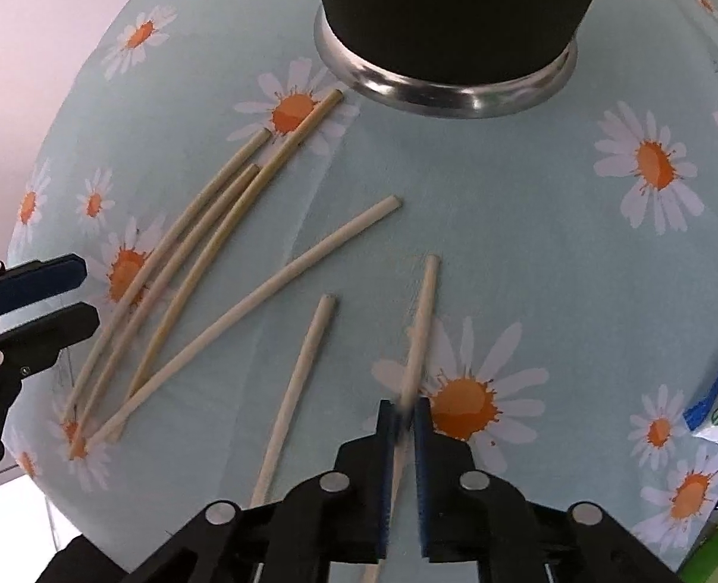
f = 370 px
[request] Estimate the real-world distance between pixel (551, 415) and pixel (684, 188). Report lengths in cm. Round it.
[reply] Approximately 12 cm.
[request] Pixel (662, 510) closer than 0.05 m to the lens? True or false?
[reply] False
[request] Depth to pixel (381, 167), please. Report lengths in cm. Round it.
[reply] That's 13 cm.
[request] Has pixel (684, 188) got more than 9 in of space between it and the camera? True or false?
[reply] False
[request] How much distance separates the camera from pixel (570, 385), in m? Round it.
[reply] Depth: 0.11 m.
